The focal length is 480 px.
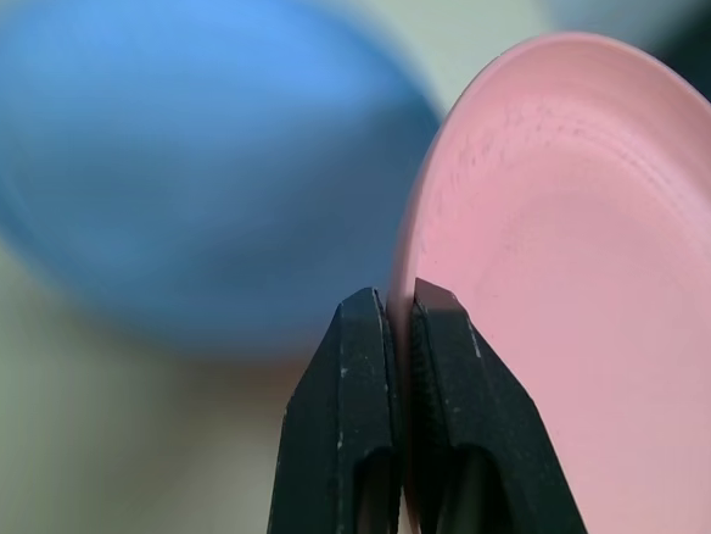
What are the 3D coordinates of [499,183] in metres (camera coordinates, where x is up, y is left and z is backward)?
(0.025, -0.042, -0.143)

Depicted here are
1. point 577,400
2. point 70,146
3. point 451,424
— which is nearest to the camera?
point 451,424

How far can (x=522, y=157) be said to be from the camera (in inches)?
5.96

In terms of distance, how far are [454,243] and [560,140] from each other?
0.224 feet

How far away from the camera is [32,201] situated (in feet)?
0.539

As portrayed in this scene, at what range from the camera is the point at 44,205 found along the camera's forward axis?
0.543ft

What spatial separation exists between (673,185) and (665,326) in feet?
0.204

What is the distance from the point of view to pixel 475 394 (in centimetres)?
6.6

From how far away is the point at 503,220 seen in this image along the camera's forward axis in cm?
14.1

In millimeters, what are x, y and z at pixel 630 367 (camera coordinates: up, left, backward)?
(-31, -86, -152)

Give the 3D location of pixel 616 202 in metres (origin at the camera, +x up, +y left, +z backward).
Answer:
(0.023, -0.095, -0.177)

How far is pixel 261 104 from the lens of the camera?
0.244 metres

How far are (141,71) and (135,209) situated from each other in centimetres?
7.7

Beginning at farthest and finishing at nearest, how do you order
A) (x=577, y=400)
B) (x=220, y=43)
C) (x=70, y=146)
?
(x=220, y=43)
(x=70, y=146)
(x=577, y=400)

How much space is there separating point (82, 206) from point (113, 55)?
0.271ft

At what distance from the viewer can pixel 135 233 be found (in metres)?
0.180

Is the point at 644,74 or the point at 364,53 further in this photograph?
the point at 364,53

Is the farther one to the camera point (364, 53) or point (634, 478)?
point (364, 53)

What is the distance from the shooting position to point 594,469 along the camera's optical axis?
0.130 m

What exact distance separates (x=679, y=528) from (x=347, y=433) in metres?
0.142

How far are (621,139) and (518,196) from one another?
67 millimetres

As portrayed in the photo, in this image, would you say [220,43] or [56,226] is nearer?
[56,226]

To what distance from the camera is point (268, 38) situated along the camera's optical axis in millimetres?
257
